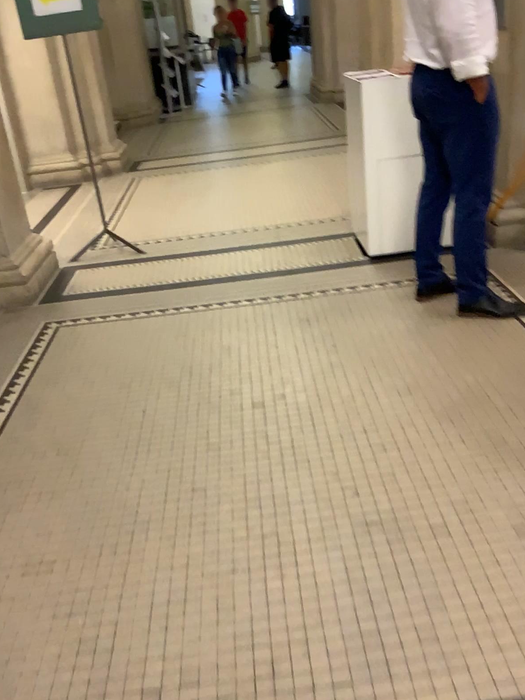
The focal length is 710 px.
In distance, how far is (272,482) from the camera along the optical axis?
2.35 m

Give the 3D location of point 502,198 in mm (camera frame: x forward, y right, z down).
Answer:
(3973, 1340, -844)

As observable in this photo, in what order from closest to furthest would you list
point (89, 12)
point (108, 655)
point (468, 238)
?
1. point (108, 655)
2. point (468, 238)
3. point (89, 12)

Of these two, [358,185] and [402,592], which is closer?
[402,592]

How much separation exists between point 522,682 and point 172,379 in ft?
6.29

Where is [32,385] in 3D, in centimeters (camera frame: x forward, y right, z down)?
(319, -103, 16)

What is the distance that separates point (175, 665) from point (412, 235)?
288 cm

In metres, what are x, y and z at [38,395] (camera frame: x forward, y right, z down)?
(3.09, -0.97, 0.20)

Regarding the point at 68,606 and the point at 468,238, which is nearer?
the point at 68,606

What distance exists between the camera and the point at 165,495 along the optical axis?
234cm

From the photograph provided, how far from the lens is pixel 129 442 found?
8.74 feet

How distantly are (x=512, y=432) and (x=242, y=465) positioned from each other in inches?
36.8

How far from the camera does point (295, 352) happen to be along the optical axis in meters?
3.23

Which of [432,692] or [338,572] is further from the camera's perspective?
[338,572]

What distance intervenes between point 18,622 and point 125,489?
59 cm

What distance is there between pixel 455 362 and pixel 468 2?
1.40m

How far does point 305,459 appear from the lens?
8.05 ft

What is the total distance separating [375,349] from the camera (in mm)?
3158

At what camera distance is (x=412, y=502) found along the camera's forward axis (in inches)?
85.5

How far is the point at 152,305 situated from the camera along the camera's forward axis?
13.0 feet

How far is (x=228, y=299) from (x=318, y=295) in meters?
0.50

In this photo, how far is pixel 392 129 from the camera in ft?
12.7

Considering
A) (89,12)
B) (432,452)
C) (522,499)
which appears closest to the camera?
(522,499)
